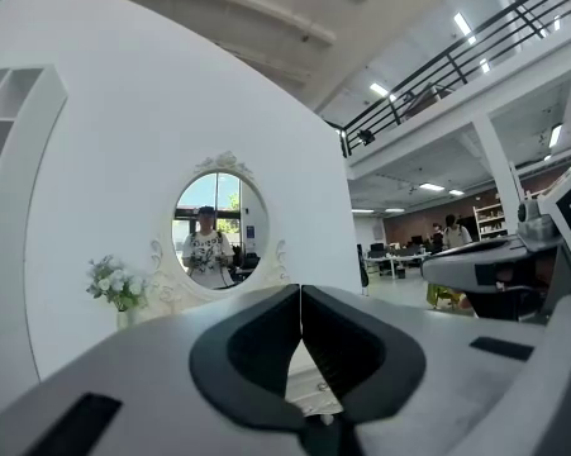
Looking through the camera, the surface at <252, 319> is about 8.1 centimeters away.
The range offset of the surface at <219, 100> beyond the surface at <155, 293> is 15.9 centimeters.
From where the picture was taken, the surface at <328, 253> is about 110.8 centimeters away.
